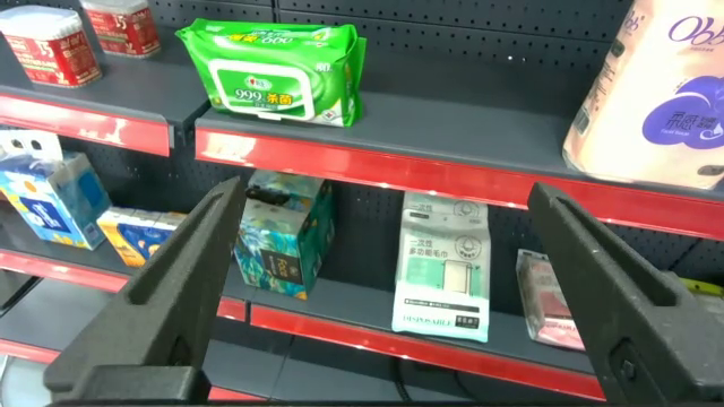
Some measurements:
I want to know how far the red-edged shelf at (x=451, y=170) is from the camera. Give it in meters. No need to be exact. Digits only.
0.40
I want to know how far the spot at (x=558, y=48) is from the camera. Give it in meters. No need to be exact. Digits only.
0.56
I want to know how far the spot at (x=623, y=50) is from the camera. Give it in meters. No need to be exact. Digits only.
0.33
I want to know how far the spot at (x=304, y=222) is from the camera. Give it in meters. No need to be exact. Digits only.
0.60
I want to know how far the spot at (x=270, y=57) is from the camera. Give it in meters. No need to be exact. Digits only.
0.37
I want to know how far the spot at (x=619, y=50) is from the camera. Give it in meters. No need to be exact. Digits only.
0.34
